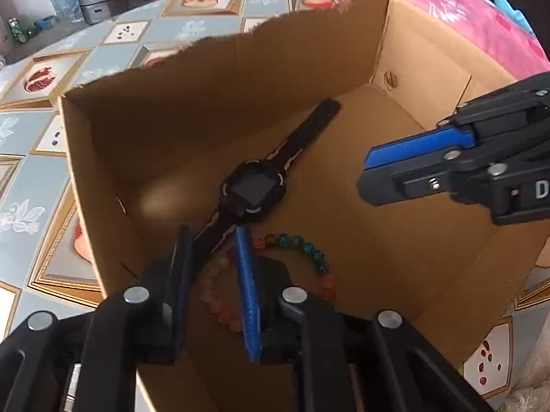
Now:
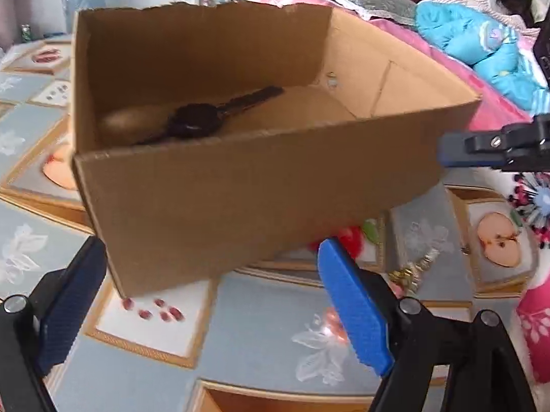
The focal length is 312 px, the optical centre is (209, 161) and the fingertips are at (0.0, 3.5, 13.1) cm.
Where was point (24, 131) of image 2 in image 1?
[39, 196]
